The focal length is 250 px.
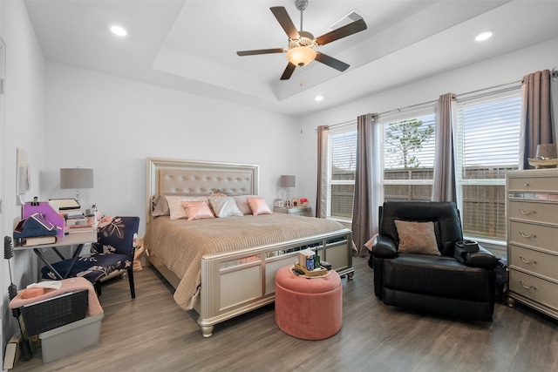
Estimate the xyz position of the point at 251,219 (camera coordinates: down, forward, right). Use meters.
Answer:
(0.45, 3.27, -0.36)

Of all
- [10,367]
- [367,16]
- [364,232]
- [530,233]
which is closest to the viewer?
[10,367]

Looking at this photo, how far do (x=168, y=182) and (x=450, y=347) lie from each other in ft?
12.4

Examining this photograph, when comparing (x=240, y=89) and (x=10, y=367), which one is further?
(x=240, y=89)

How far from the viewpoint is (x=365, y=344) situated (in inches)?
73.7

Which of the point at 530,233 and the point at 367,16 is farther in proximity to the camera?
the point at 367,16

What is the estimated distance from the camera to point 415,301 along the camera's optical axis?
2.27 metres

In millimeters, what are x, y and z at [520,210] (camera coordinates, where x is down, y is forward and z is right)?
(237, 2398, 2349)

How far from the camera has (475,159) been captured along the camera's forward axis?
10.4 ft

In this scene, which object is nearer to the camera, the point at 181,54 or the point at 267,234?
the point at 267,234

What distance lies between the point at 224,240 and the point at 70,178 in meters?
2.10

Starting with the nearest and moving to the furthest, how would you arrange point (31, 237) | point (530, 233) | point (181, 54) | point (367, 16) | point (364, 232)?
point (31, 237)
point (530, 233)
point (367, 16)
point (181, 54)
point (364, 232)

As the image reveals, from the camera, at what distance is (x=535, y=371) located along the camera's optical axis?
160cm

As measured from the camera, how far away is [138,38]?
2.59 metres

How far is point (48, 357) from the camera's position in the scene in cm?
166

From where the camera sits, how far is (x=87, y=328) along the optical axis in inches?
70.9

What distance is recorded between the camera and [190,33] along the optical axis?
299 centimetres

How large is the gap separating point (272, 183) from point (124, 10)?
3.57 meters

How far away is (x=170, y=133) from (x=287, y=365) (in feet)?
11.6

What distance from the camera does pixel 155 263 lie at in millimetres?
3295

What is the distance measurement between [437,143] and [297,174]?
2.80 meters

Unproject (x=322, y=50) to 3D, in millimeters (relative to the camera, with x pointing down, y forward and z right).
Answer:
(-1855, 3391, 592)

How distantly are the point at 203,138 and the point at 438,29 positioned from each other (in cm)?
348
